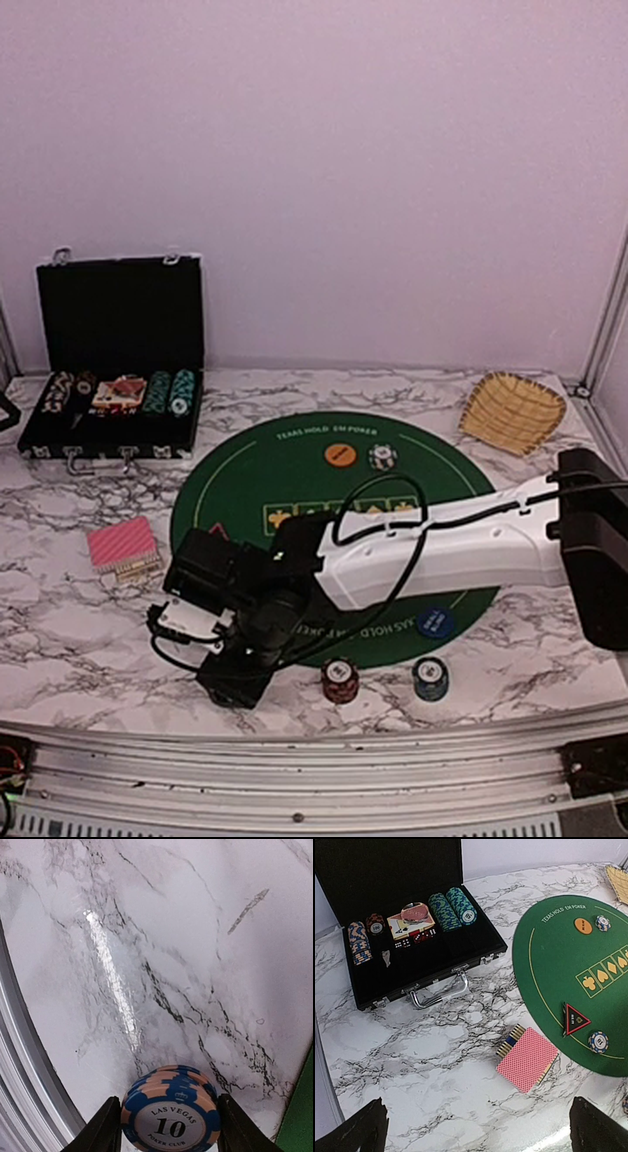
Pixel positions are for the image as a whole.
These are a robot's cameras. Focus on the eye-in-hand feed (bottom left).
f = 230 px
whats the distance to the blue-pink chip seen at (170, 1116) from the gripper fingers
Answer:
16mm
